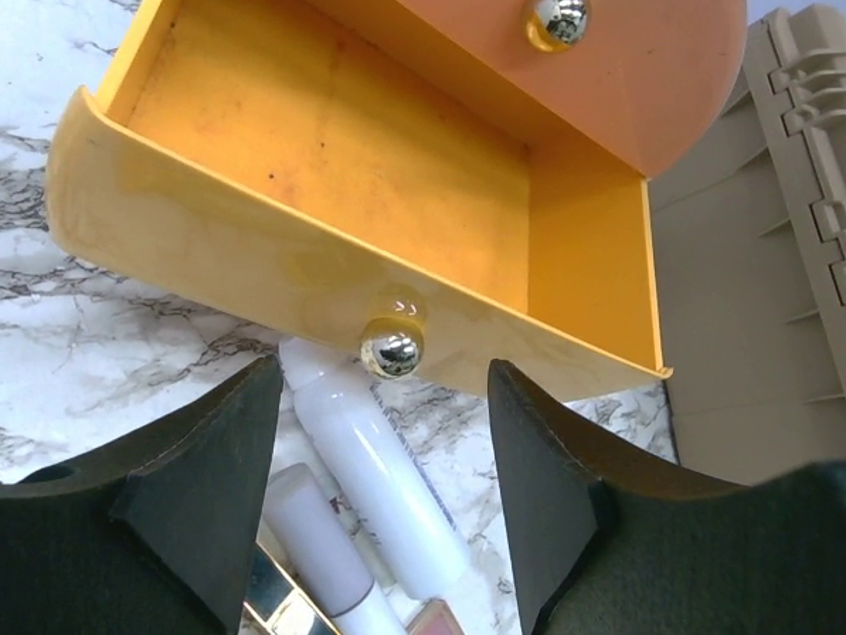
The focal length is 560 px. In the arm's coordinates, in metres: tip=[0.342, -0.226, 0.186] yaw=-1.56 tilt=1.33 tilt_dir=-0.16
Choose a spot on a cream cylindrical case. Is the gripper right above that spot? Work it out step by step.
Cream cylindrical case: pixel (421, 546)
Going straight down, the gripper lands at: (198, 449)
Offset right in the image ≈ 0.113 m
Offset up in the image ≈ -0.046 m
Image right, in the arm's axes = (cos(yaw), sin(yaw)) = (cos(-1.56), sin(-1.56)) = (0.011, -1.000)
Image up, in the arm's axes = (-sin(yaw), cos(yaw)) = (1.000, 0.011)
Move = offset right * image right + offset up * image up = 0.113 * (0.011, -1.000) + (-0.046) * (1.000, 0.011) = (-0.045, -0.114) m
Goal = tip + move = (0.342, -0.226) + (-0.045, -0.114) = (0.297, -0.340) m
Length of the move = sqrt((-0.045)^2 + (-0.114)^2) = 0.123 m
Lined up (within 0.02 m)? 0.123 >= 0.02, so no
